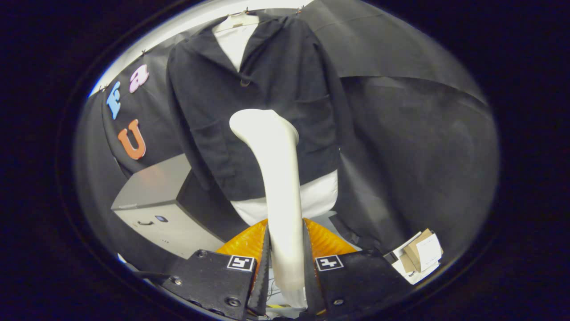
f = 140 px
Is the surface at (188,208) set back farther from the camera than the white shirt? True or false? false
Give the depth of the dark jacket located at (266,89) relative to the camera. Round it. 28 centimeters
